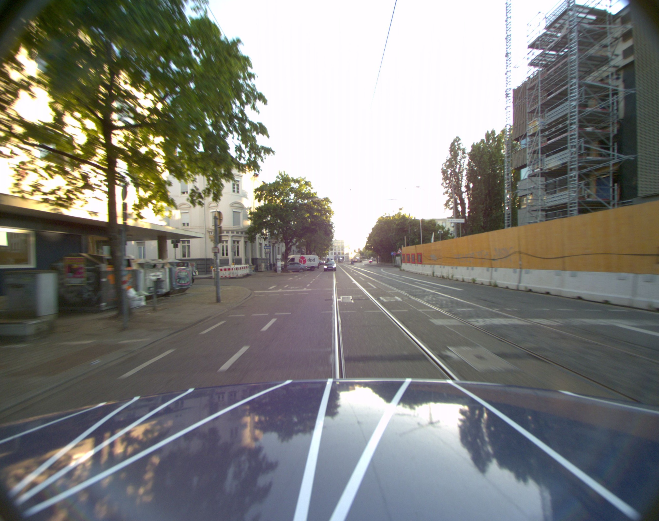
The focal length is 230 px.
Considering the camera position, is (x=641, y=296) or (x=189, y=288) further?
(x=189, y=288)

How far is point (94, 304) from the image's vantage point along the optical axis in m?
6.87

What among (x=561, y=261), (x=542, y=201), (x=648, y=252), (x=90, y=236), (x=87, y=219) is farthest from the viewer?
(x=542, y=201)

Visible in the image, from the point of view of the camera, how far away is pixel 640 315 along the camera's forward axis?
6.55 metres

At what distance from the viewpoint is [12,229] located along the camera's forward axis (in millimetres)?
7601

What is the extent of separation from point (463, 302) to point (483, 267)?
6.53 m

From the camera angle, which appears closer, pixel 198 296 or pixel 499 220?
pixel 198 296

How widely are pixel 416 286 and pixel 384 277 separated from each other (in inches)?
251

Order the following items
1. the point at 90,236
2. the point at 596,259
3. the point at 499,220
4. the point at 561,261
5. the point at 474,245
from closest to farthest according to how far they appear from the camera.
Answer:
the point at 596,259 → the point at 561,261 → the point at 90,236 → the point at 474,245 → the point at 499,220

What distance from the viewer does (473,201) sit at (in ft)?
132

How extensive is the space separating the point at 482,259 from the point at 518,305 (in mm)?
6147

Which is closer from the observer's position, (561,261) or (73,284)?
(73,284)

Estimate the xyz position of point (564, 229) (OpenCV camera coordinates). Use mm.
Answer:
(8830, -1284, 8757)

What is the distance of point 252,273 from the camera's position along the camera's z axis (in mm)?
29111

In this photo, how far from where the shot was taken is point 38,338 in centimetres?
475

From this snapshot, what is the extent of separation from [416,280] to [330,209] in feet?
50.4

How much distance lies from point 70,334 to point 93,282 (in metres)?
1.97

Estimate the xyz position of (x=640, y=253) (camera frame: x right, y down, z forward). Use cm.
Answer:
(883, -27, 660)

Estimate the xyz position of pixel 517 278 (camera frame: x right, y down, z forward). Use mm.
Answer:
(8867, 728, 11006)

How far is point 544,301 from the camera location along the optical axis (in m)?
8.75

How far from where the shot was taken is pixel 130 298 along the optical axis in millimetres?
7649

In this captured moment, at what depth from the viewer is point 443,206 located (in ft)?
143

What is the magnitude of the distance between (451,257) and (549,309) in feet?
33.9
